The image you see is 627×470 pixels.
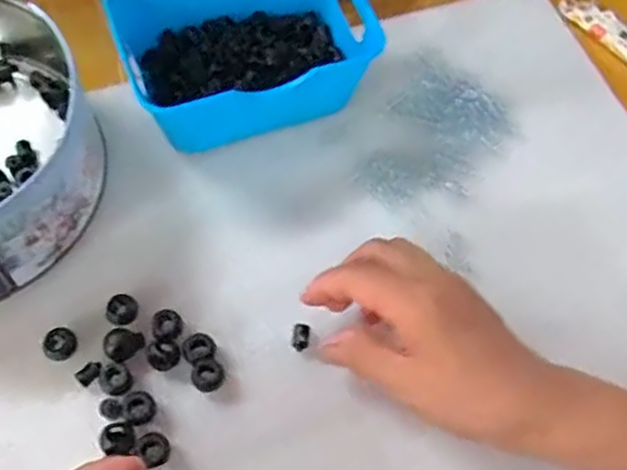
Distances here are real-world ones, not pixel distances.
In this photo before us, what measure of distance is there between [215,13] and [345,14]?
0.282 feet

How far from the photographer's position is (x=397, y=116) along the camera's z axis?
0.458m

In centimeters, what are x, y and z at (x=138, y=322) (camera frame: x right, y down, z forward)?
(-9.7, 4.9, 38.5)

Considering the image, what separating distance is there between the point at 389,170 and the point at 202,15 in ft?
0.527

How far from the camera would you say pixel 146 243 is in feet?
1.353

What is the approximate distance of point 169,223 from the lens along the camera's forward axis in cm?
42.1

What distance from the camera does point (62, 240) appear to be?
39.5 centimetres

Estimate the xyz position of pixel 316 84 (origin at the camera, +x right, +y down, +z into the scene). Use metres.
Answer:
(0.002, -0.088, 0.402)

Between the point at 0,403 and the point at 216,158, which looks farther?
the point at 216,158

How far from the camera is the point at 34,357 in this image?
1.219 ft

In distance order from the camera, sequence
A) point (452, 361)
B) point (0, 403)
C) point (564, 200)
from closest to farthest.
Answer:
point (452, 361)
point (0, 403)
point (564, 200)

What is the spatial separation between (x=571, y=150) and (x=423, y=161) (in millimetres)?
104

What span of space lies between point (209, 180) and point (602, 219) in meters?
0.254

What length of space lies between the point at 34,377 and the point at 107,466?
0.103 metres

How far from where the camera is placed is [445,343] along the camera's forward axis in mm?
323

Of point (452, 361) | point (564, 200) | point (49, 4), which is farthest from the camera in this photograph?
point (49, 4)

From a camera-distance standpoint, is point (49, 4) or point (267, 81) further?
point (49, 4)

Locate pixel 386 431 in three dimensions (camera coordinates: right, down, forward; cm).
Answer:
(4.0, 10.7, 37.4)

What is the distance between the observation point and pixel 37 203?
1.170 feet

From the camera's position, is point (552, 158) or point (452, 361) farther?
point (552, 158)

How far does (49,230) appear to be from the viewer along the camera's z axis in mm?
379

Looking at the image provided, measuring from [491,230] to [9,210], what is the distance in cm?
28.0

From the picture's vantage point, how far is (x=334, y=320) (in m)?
0.390
